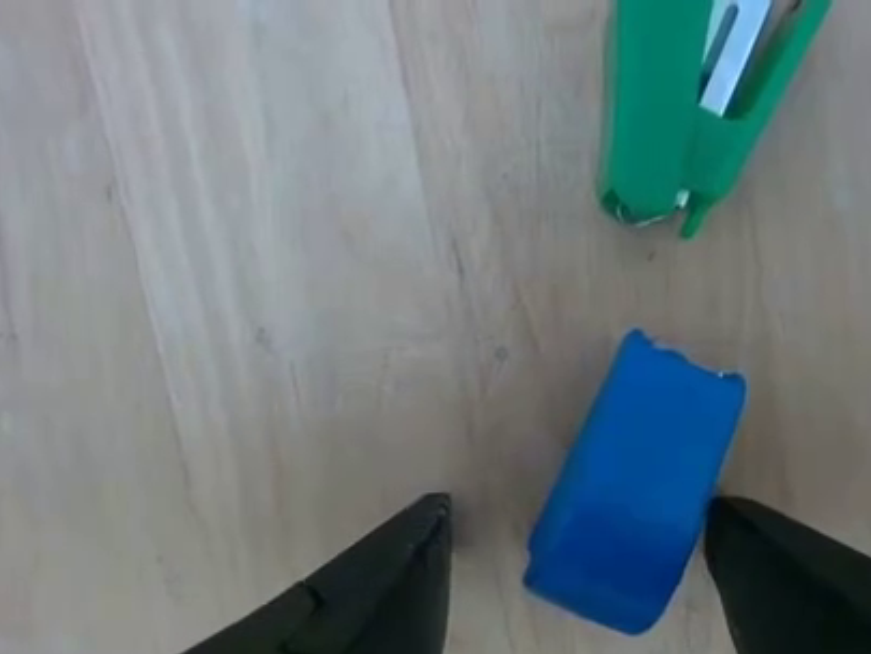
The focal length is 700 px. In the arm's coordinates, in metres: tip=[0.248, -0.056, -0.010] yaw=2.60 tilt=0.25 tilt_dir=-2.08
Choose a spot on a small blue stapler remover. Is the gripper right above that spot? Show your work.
Small blue stapler remover: pixel (639, 482)
Spot straight below the gripper: (579, 515)
Gap right in the image ≈ 0.006 m
Gap up in the image ≈ 0.009 m
Image right, in the arm's axes = (cos(yaw), sin(yaw)) = (cos(2.60), sin(2.60)) = (-0.857, 0.516)
Image up, in the arm's axes = (-sin(yaw), cos(yaw)) = (-0.516, -0.857)
Move = gap right × image right + gap up × image up = 0.006 × (-0.857, 0.516) + 0.009 × (-0.516, -0.857) = (-0.010, -0.005) m
Target = tip + move = (0.248, -0.056) + (-0.010, -0.005) = (0.238, -0.061) m
Distance to move = √((-0.010)² + (-0.005)²) = 0.011 m
Lined up (within 0.02 m)? 0.011 < 0.02, so yes
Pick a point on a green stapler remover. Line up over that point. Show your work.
Green stapler remover: pixel (704, 108)
Spot straight below the gripper: (579, 515)
Gap right in the image ≈ 0.015 m
Gap up in the image ≈ 0.057 m
Image right, in the arm's axes = (cos(yaw), sin(yaw)) = (cos(2.60), sin(2.60)) = (-0.857, 0.516)
Image up, in the arm's axes = (-sin(yaw), cos(yaw)) = (-0.516, -0.857)
Move = gap right × image right + gap up × image up = 0.015 × (-0.857, 0.516) + 0.057 × (-0.516, -0.857) = (-0.042, -0.041) m
Target = tip + move = (0.248, -0.056) + (-0.042, -0.041) = (0.206, -0.097) m
Distance to move = √((-0.042)² + (-0.041)²) = 0.059 m
Already lined up (within 0.02 m)? 0.059 ≥ 0.02, so no
